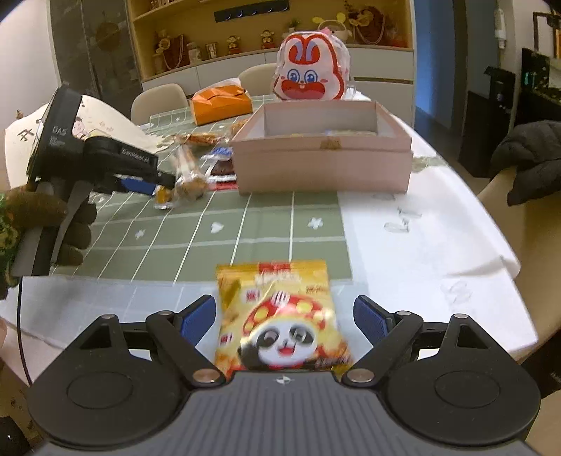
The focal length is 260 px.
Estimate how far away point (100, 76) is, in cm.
129.8
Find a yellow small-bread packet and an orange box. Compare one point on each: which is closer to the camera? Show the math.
Yellow small-bread packet: pixel (279, 322), depth ≈ 14.6 cm
Orange box: pixel (215, 103), depth ≈ 58.8 cm
Compare the depths: 14.6 < 58.8
Closer: yellow small-bread packet
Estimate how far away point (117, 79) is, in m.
1.34
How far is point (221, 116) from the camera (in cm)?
61.2
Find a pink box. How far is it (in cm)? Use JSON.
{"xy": [283, 149], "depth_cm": 26.8}
